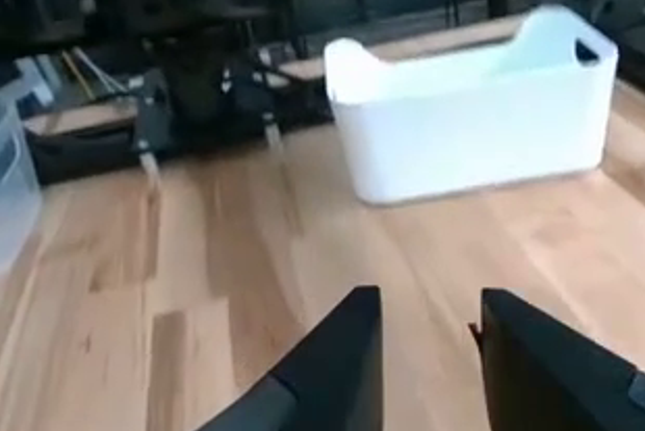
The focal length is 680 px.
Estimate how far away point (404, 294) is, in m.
0.385
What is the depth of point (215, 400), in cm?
33.2
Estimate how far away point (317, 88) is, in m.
0.638
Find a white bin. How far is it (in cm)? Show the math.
Pixel: (479, 115)
Edge pixels: (337, 126), (612, 81)
Apparent size = √((612 − 337)² + (126 − 81)²) = 279 px
True size ≈ 18.3 cm
Distance = focal length × true size ÷ apparent size = 680 × 18.3 ÷ 279 = 44.6 cm
